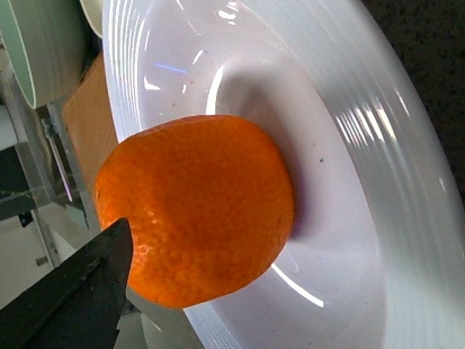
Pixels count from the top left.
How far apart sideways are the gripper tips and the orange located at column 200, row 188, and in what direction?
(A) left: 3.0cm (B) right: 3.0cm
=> (A)
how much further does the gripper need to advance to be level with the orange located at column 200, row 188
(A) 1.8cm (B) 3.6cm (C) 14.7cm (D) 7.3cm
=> (B)
